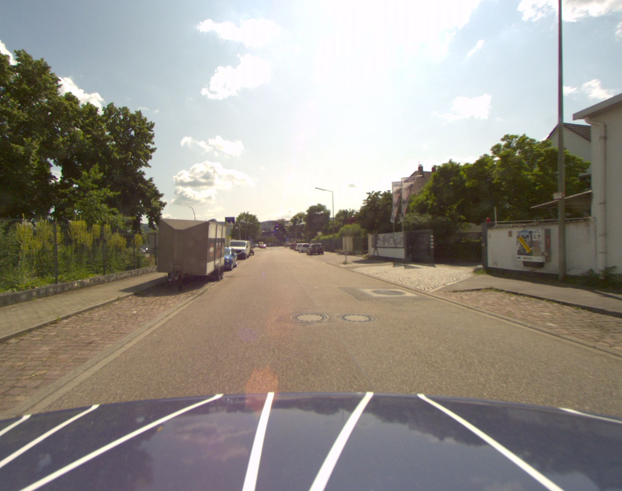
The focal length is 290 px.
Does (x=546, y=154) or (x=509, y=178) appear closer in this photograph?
(x=509, y=178)

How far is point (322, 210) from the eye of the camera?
244ft

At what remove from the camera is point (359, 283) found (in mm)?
12541

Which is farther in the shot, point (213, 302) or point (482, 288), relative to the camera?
point (482, 288)

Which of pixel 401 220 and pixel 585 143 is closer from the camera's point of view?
pixel 401 220

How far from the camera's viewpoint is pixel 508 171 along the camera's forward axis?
18397mm

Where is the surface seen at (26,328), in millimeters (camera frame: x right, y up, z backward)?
(-5720, -1672, -5092)

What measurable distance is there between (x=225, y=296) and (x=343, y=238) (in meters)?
27.5

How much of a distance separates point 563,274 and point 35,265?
17.7 m

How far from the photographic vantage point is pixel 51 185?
64.7 feet

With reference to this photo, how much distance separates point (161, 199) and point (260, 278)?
15.2 meters

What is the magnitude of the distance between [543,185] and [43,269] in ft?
87.7

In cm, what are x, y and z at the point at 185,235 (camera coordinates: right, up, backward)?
(-470, 38, -1021)

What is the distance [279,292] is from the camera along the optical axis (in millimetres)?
9988

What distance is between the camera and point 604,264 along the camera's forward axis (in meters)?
8.56

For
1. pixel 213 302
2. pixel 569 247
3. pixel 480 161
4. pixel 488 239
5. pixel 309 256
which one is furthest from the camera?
pixel 309 256

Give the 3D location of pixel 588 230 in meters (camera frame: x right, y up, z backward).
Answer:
(7.30, 0.40, -8.98)

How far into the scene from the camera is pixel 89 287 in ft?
30.2

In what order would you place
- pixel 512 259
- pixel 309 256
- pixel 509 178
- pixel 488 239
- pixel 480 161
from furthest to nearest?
pixel 309 256, pixel 480 161, pixel 509 178, pixel 488 239, pixel 512 259

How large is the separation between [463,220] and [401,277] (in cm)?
1424

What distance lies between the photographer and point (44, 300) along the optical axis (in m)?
7.21

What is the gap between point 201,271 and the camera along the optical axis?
10710 millimetres

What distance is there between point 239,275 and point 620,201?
45.9 feet
